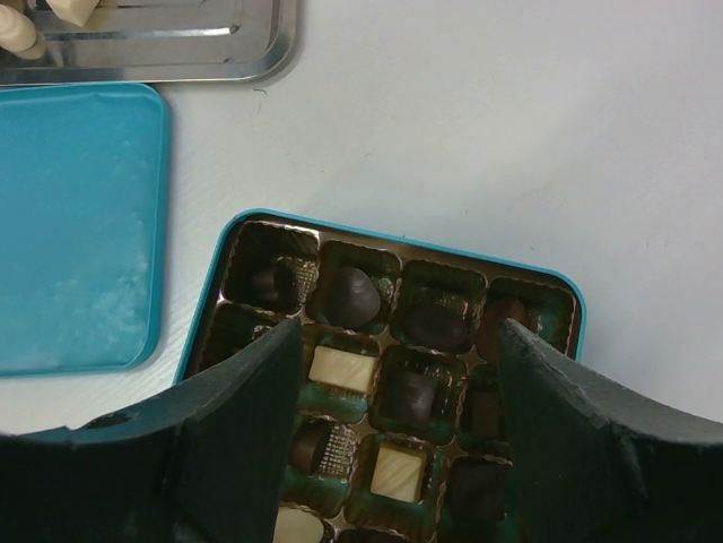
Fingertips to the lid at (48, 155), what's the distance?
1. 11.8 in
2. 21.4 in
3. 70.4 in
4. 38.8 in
1
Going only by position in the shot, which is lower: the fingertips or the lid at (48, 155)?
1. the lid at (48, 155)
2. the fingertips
2
